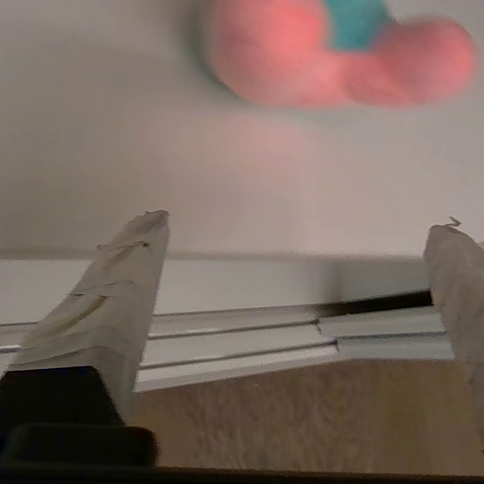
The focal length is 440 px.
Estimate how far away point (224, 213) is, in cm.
22.4
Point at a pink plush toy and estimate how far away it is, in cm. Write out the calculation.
Location: (300, 52)
Endpoints: (206, 53), (475, 53)
Apparent size = 475 - 206 = 269 px
True size ≈ 13.1 cm
Distance = focal length × true size / apparent size = 440 × 13.1 / 269 = 21.4 cm
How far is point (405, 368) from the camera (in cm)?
100.1
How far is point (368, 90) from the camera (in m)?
0.223
